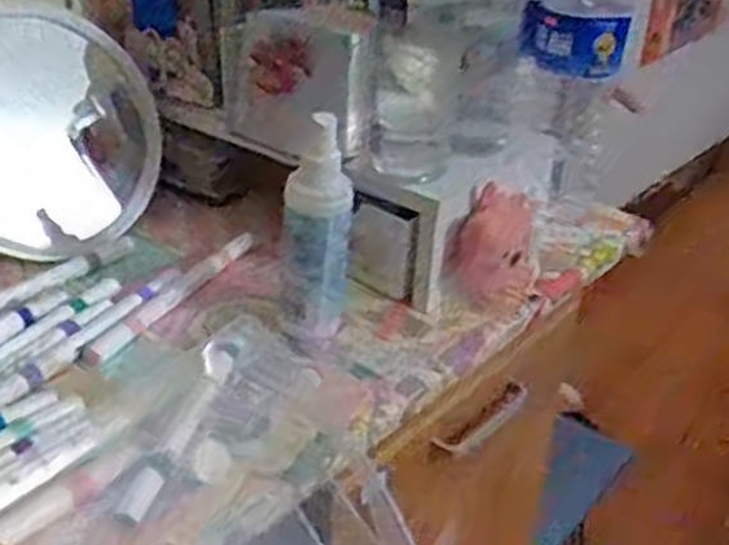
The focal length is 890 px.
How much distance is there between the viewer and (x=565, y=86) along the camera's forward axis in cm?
64.5

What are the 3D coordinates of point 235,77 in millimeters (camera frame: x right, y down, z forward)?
(-89, -135, 608)

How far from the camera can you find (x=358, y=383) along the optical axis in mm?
496

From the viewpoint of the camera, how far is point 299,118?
0.58 meters

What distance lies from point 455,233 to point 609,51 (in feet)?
0.64

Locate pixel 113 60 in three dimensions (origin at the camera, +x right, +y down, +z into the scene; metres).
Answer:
(-0.181, -0.153, 0.633)

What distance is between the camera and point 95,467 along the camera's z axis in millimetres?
414

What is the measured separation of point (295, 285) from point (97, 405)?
135 millimetres

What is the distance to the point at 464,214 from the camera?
22.03 inches

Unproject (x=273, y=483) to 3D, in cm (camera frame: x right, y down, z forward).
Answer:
(-4.3, 10.0, 42.0)

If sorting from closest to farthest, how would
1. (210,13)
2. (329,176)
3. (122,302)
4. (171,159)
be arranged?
(329,176) < (122,302) < (210,13) < (171,159)

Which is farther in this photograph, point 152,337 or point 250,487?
point 152,337

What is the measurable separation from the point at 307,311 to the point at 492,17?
0.708ft

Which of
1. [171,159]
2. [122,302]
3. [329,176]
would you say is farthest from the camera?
[171,159]

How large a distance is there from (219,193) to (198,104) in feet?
0.25

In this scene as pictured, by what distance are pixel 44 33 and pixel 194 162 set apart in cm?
14.0

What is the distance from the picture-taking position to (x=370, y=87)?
0.57 m

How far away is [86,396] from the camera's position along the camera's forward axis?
1.543ft

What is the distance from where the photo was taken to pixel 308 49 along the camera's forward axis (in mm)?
564

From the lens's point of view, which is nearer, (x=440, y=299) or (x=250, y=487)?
(x=250, y=487)

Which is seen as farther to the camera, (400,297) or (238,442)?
(400,297)

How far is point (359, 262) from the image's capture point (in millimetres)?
575

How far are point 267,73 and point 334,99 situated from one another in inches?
1.88
